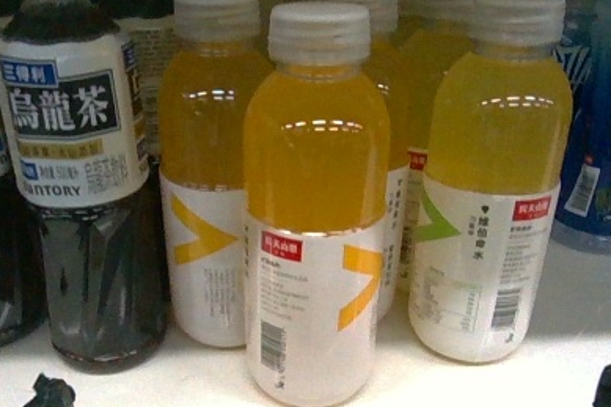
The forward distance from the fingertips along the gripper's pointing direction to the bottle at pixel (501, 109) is 19.6 cm.
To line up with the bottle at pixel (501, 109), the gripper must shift right.
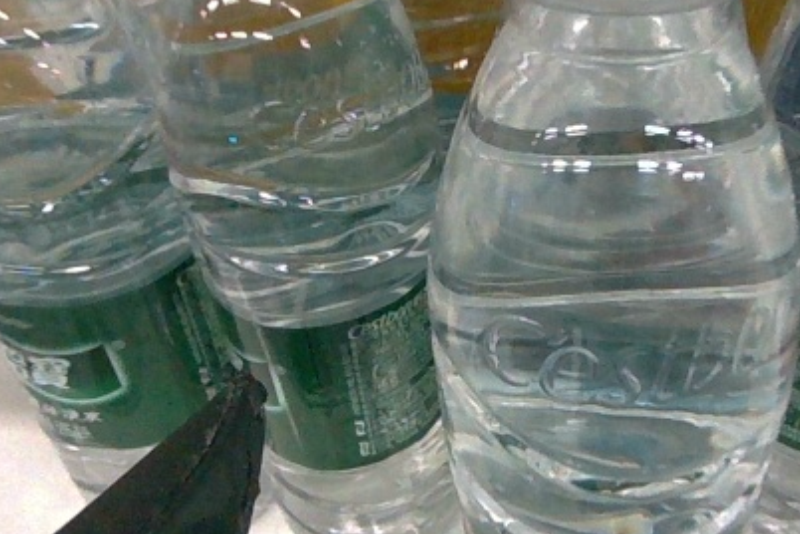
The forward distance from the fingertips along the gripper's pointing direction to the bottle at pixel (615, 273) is 0.8 cm.
